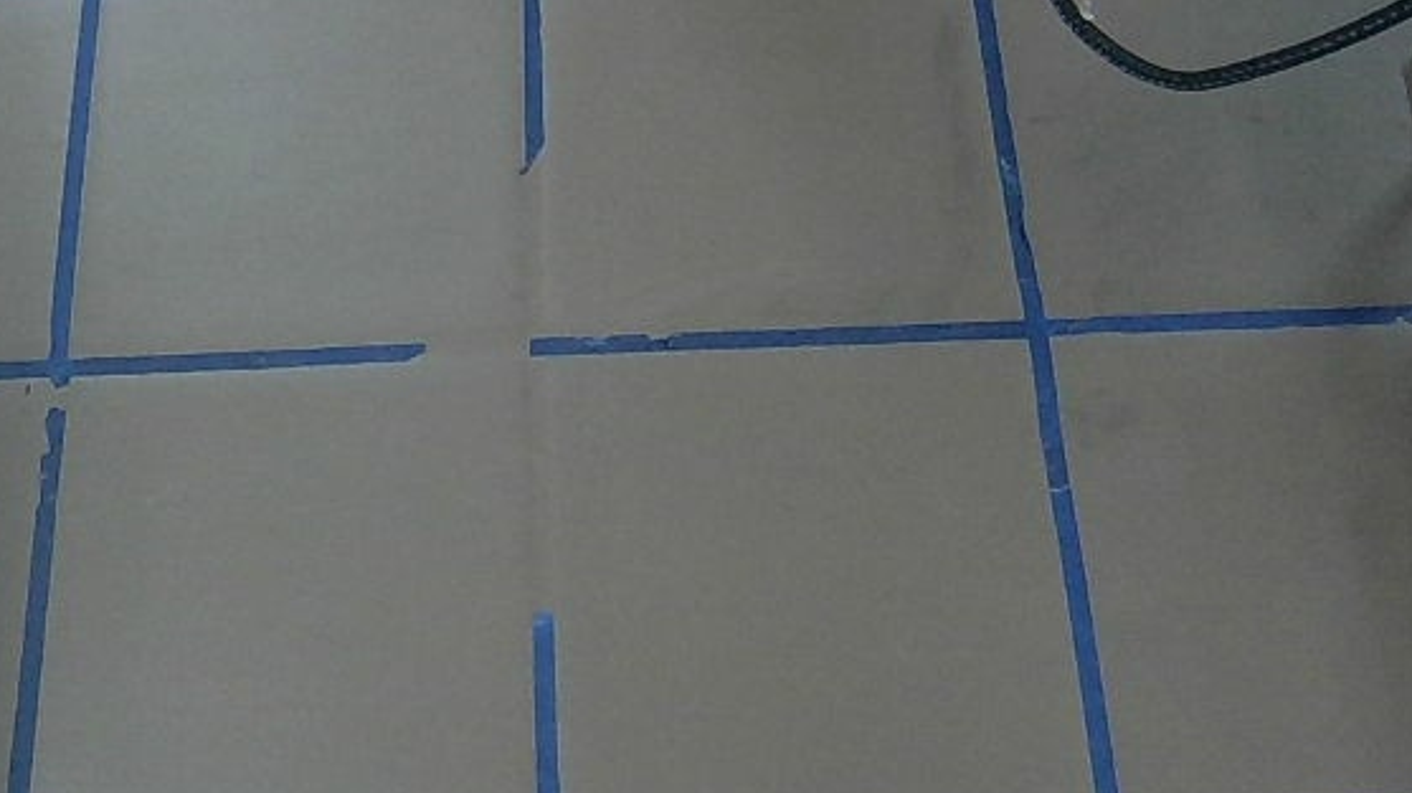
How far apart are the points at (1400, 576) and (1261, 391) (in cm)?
10.5
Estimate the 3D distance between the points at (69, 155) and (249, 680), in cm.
30.9
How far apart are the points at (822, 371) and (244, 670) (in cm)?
31.4
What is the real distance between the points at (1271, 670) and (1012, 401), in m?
0.167
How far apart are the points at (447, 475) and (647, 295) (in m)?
0.139
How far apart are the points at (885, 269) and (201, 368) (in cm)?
34.9
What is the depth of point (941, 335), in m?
0.871
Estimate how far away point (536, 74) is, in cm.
94.9
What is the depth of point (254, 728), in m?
0.810
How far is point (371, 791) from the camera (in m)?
0.798
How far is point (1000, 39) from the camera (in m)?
0.945
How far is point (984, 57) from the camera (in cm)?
94.2
